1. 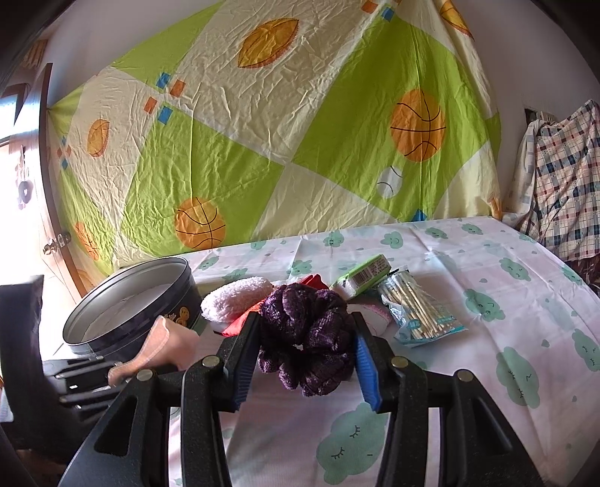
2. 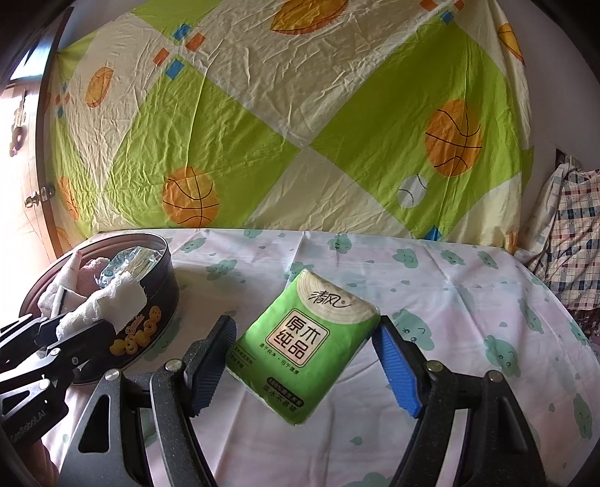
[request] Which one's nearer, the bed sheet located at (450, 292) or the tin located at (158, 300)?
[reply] the tin
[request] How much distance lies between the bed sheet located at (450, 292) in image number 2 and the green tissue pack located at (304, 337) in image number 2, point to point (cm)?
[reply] 26.7 cm
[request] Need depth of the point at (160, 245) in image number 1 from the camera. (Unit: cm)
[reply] 56.8 cm
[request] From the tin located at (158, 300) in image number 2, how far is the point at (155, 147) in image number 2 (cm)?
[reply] 36.4 cm
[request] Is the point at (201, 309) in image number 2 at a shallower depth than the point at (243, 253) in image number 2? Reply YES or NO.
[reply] YES
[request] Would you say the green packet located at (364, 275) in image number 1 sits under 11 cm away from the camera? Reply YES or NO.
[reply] NO
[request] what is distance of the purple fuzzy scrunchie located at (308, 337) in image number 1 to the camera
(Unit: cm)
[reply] 10.2 cm
